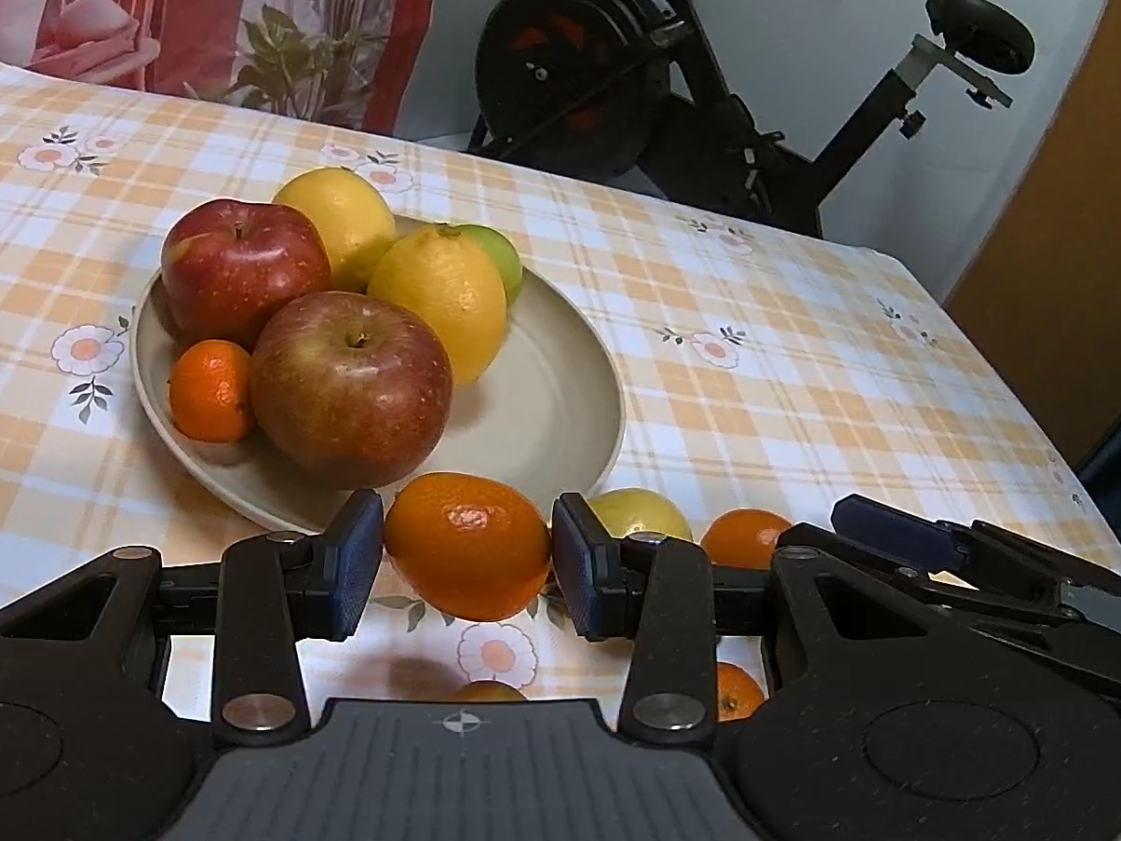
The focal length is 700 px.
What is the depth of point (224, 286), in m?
0.23
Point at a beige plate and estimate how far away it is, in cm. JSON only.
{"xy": [542, 419], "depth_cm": 29.1}
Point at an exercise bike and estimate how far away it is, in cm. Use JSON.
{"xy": [578, 53], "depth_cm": 132.0}
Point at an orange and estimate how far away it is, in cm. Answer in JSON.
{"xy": [469, 541], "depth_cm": 14.4}
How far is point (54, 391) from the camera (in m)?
0.24
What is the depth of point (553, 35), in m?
1.35
